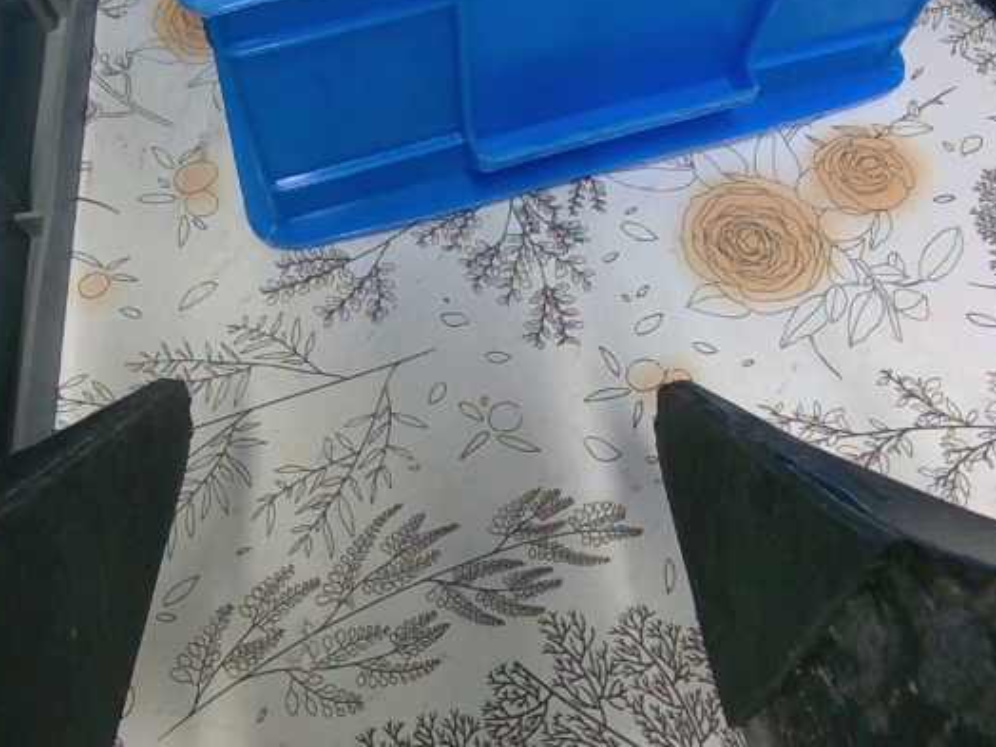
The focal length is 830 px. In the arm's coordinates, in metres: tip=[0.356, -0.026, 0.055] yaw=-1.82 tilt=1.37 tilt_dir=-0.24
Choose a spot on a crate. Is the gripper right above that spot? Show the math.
Crate: at (514, 14)
Spot straight below the gripper: (431, 481)
Error right in the image: about 0.021 m
Error up in the image: about 0.087 m
Image right, in the arm's axes = (cos(yaw), sin(yaw)) = (cos(-1.82), sin(-1.82)) = (-0.247, -0.969)
Image up, in the arm's axes = (-sin(yaw), cos(yaw)) = (0.969, -0.247)
Move = error right * image right + error up * image up = 0.021 * (-0.247, -0.969) + 0.087 * (0.969, -0.247) = (0.079, -0.042) m
Goal = tip + move = (0.356, -0.026) + (0.079, -0.042) = (0.435, -0.068) m
Distance to move = sqrt(0.079^2 + (-0.042)^2) = 0.089 m
Lined up (within 0.02 m)? 0.089 >= 0.02, so no
